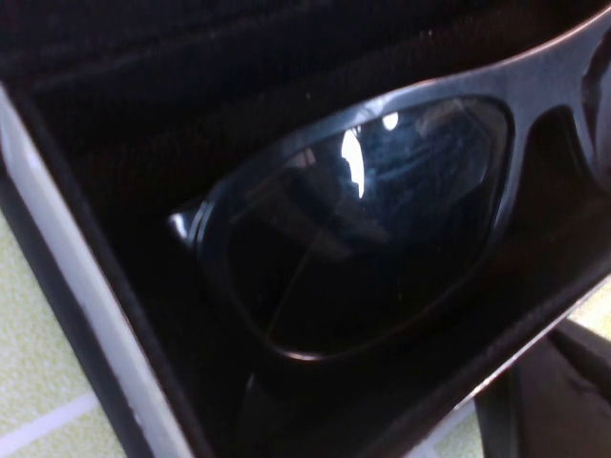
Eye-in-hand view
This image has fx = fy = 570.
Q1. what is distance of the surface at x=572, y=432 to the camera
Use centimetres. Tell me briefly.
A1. Relative to the camera, the surface at x=572, y=432 sits at a depth of 7.2 cm.

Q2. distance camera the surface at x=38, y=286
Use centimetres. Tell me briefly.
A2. The depth of the surface at x=38, y=286 is 9.7 cm.

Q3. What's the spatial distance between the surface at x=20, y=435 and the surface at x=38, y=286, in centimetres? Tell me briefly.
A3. Between the surface at x=20, y=435 and the surface at x=38, y=286, the distance is 2.4 cm.

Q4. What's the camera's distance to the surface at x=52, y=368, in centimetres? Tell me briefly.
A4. The depth of the surface at x=52, y=368 is 9.6 cm.

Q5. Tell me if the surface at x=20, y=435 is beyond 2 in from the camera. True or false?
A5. True.

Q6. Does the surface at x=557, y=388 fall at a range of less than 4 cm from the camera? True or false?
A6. False.

